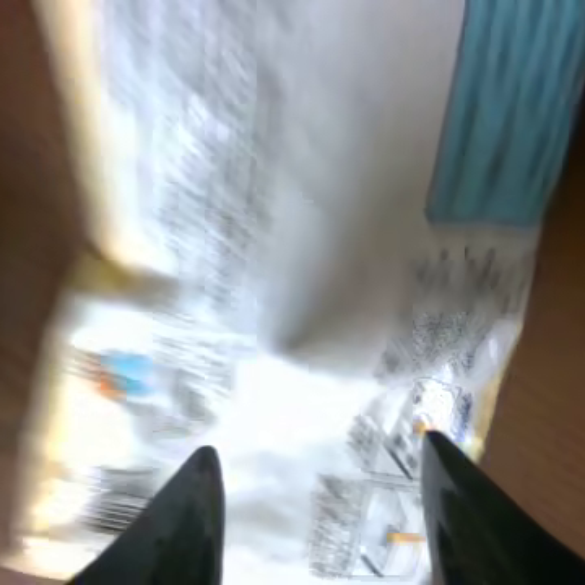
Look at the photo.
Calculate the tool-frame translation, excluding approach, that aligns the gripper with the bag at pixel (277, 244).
left 0.008 meters; up 0.020 meters
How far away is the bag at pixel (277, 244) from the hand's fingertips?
roughly 0.074 meters
